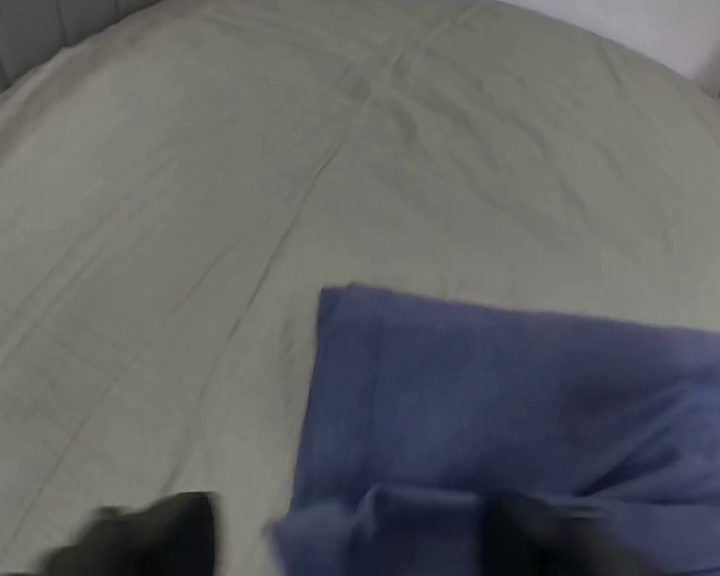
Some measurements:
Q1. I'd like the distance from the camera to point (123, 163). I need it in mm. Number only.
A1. 250

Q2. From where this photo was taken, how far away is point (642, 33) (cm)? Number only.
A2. 73.2

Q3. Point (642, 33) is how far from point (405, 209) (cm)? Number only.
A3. 108.2

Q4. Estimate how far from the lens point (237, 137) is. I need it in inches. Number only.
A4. 10.7

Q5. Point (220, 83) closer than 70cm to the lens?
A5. yes

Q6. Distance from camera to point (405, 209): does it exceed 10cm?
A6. yes

